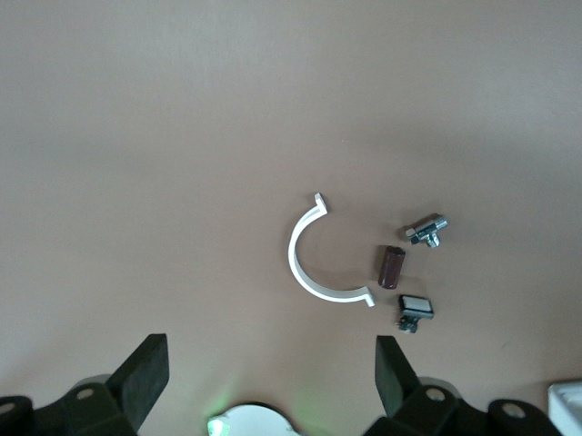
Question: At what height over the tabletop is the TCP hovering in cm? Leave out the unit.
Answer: 37.4

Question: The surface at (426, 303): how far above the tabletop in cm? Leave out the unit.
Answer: 1.7

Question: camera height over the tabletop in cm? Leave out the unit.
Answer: 50.2

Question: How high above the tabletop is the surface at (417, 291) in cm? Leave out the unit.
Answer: 0.0

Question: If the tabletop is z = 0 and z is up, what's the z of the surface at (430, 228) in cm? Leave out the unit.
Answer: 1.5

